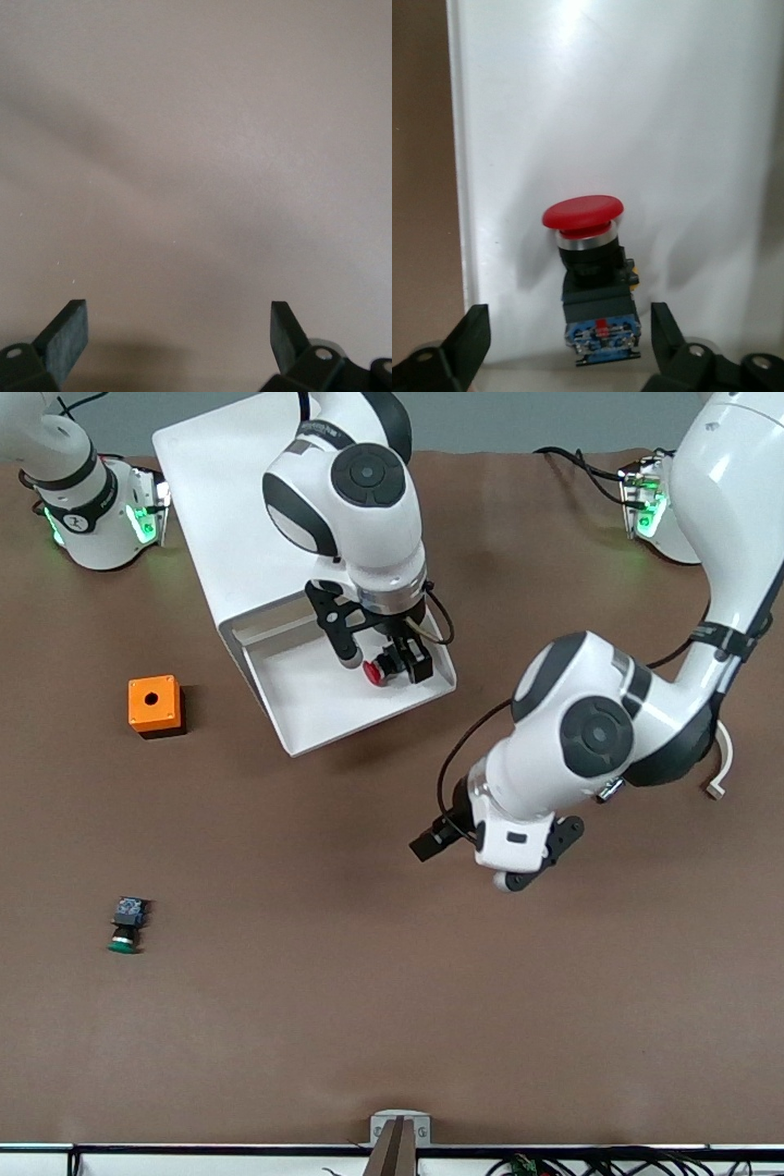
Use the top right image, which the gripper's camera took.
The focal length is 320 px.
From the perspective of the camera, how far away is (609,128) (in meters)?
0.24

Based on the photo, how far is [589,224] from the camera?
212 millimetres

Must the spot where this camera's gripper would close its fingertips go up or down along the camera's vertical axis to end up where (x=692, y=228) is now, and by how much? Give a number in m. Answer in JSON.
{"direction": "up", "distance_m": 0.034}

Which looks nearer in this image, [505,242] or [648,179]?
[648,179]

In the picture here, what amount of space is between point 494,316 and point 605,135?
0.601 ft

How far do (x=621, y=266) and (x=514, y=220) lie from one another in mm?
97

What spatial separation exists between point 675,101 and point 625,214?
0.09 m

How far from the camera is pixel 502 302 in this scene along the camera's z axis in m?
0.28

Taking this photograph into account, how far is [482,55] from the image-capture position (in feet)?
0.80

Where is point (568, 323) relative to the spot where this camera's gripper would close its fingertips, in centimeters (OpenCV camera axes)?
(-0.4, 2.6, 5.0)

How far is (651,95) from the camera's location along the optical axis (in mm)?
236

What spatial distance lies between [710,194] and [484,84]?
0.19 m

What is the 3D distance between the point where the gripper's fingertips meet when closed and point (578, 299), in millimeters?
52

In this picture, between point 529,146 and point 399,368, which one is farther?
point 529,146

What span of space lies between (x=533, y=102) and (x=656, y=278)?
0.564 feet

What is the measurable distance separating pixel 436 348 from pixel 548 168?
16.1 cm

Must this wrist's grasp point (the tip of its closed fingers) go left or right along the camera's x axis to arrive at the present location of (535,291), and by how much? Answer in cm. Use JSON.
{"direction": "left", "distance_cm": 3.6}

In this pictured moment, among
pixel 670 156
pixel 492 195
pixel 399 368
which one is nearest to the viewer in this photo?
pixel 399 368

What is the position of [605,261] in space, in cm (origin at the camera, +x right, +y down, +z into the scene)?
(1.2, 4.5, 21.5)

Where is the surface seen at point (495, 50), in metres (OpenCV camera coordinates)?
(-0.071, -0.111, 0.242)

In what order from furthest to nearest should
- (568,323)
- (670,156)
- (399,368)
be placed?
(670,156) → (568,323) → (399,368)

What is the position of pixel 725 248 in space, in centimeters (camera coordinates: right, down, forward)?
(10.9, 4.2, 24.7)

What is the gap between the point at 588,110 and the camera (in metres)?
0.24

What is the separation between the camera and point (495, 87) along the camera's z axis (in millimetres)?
247

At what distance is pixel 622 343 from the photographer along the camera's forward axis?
0.21 m

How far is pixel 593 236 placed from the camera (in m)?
0.21
